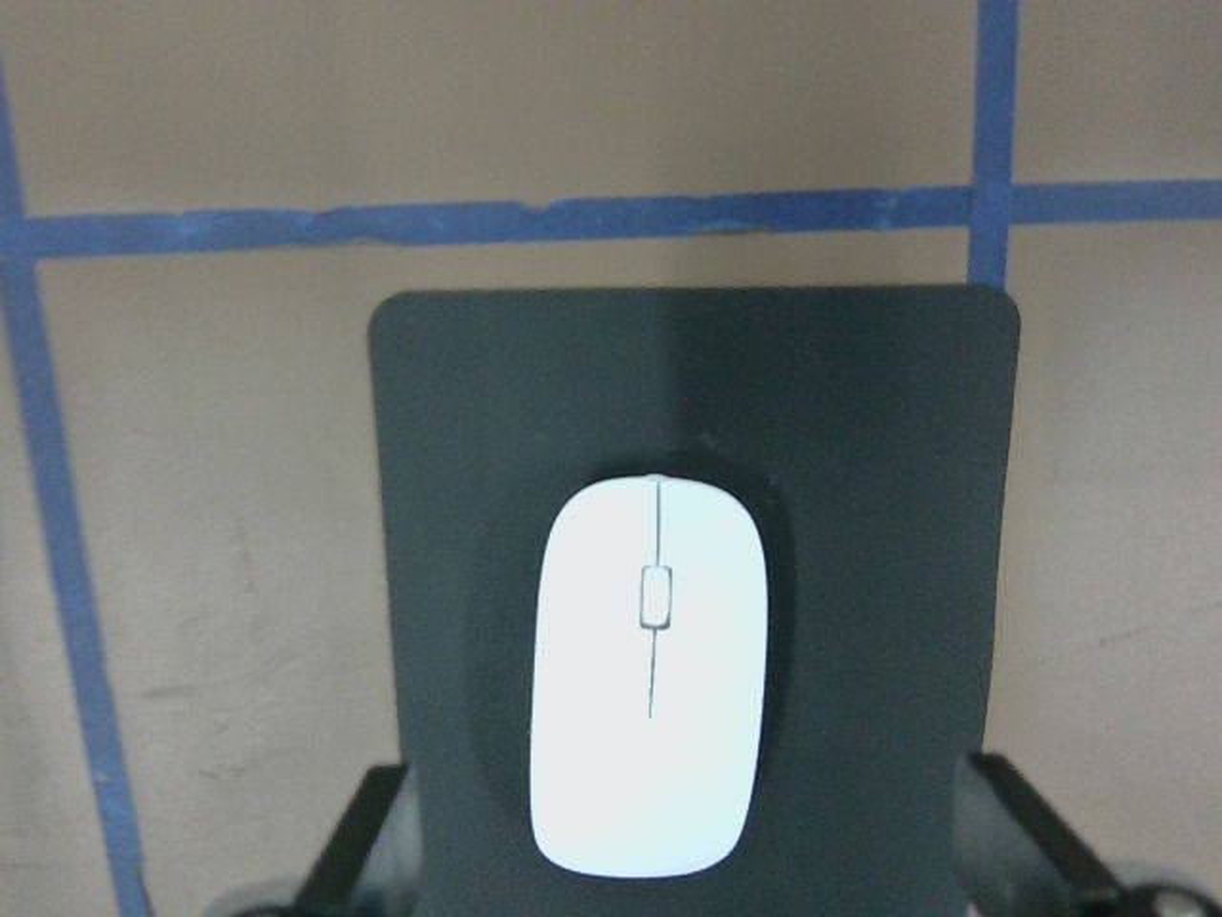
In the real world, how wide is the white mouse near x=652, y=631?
Close to 2.2 inches.
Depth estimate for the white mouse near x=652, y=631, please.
It's 8.5 inches away.
